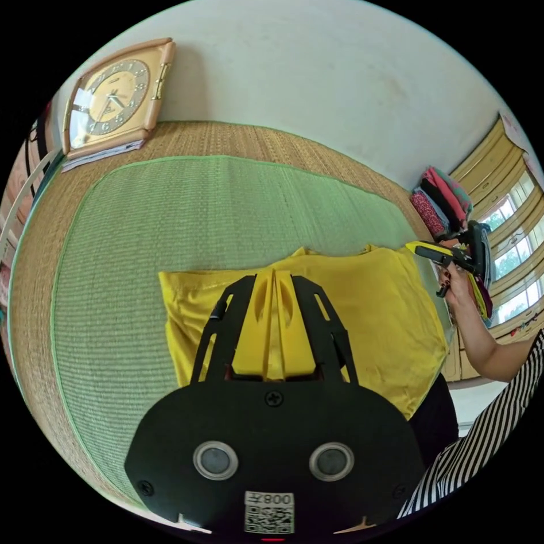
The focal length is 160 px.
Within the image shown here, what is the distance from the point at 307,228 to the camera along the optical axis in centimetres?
31.8

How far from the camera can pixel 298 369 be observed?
0.060m

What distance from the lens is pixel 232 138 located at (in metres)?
0.380

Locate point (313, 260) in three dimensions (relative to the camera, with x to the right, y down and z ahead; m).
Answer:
(0.073, -0.021, 0.280)

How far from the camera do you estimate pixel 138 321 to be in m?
0.161

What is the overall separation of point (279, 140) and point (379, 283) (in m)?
0.547

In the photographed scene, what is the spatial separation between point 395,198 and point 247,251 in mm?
942

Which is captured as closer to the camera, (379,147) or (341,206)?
(341,206)

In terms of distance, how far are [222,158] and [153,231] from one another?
0.799ft

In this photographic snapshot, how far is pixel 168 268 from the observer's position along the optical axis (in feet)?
0.663

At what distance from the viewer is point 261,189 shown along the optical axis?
32.2cm

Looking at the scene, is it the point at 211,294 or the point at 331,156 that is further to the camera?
the point at 331,156

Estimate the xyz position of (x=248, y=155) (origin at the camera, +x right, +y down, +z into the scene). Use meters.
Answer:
(-0.064, -0.311, 0.364)

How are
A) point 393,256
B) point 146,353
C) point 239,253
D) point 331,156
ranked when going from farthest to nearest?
1. point 331,156
2. point 393,256
3. point 239,253
4. point 146,353

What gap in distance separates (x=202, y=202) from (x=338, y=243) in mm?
289

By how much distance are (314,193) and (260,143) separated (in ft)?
0.810

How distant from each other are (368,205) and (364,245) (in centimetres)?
22.7

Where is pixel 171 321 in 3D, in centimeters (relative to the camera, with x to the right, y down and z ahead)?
(-11.8, 5.8, 16.4)

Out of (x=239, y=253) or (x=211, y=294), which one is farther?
(x=239, y=253)

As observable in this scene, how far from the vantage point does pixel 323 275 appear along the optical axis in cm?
27.6

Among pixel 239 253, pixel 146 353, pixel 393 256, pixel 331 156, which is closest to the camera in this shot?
pixel 146 353

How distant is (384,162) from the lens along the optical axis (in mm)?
696

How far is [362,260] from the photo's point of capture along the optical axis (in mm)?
328
